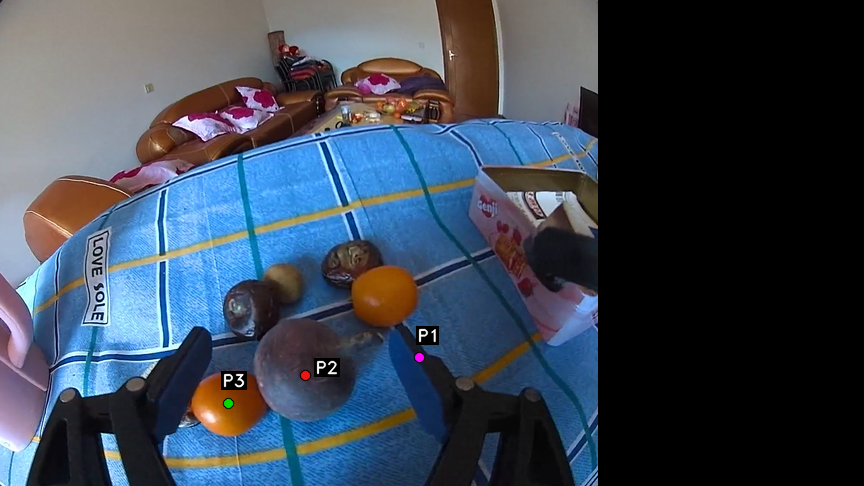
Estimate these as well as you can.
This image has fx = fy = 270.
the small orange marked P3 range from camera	104 millimeters
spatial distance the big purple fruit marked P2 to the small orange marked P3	44 millimeters
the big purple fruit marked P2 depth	94 millimeters
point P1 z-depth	77 millimeters
